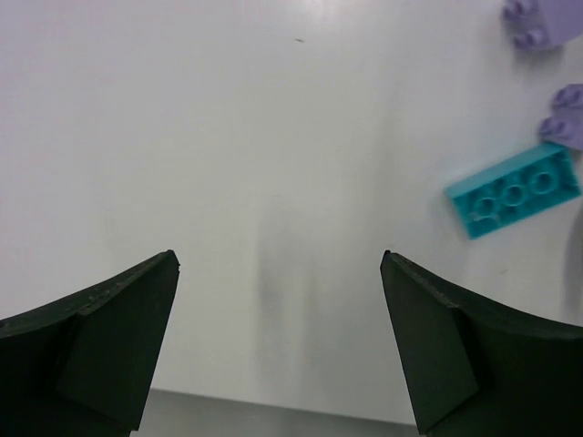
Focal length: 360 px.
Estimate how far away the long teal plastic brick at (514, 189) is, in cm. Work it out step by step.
Actual span ≈ 3.5 cm
Endpoints: (502, 161), (526, 216)
Span in pixels = √((526 - 502)² + (216 - 161)²) = 60 px
Depth = focal length × actual span / span in pixels = 360 × 3.5 / 60 = 21.0 cm
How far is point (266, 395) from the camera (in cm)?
32.3
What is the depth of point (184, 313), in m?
0.305
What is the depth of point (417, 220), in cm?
24.1
